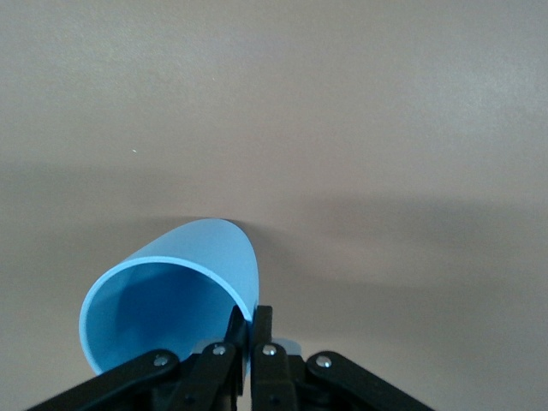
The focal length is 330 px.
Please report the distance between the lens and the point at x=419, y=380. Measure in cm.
26.7 cm

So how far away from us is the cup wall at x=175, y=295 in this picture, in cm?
22.4 cm

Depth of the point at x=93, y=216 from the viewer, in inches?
9.5 in

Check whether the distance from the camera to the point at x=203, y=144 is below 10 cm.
No

